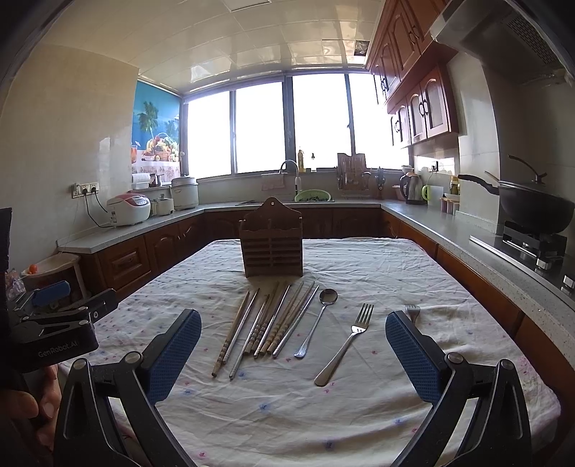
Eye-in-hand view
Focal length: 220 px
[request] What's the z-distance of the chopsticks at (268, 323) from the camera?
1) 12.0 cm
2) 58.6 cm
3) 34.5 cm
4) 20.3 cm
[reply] 3
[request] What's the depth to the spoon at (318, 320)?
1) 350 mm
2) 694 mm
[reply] 1
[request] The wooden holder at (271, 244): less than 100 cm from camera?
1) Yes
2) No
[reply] 1
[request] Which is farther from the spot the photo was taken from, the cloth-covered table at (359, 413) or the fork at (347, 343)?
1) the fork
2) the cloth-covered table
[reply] 1
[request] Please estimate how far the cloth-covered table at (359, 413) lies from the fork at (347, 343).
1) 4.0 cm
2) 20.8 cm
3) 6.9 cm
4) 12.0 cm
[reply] 4
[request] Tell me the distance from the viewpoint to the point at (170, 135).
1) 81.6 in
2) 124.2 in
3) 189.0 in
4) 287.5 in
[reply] 1
